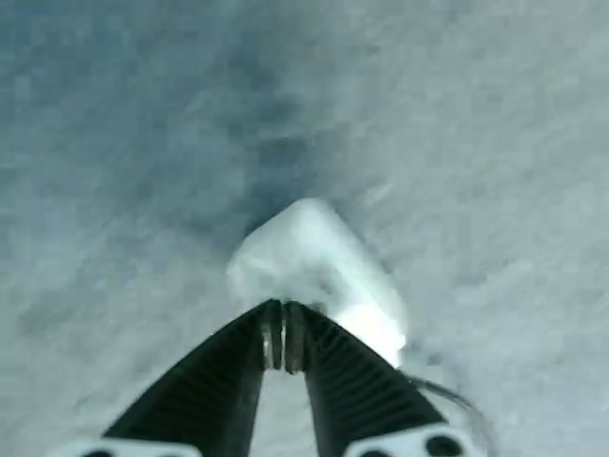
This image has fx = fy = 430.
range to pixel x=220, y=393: 9.2 cm
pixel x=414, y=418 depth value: 8.7 cm
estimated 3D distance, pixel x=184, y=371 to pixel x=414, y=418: 5.0 cm
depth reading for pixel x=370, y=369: 9.8 cm
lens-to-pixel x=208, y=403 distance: 8.9 cm
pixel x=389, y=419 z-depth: 8.7 cm
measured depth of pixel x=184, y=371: 9.4 cm
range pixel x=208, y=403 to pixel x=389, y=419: 3.7 cm
